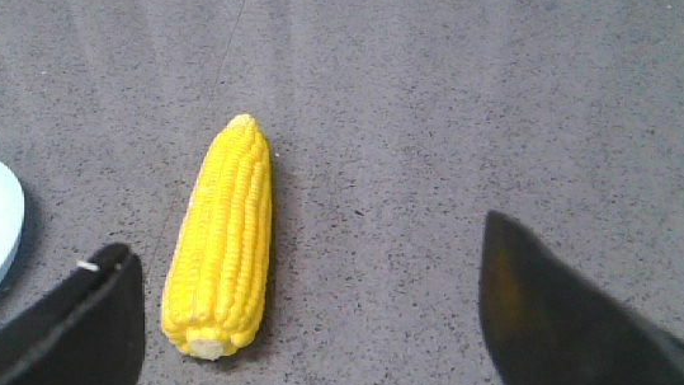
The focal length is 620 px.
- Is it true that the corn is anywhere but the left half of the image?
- No.
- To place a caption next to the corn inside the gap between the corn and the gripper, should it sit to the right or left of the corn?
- Right.
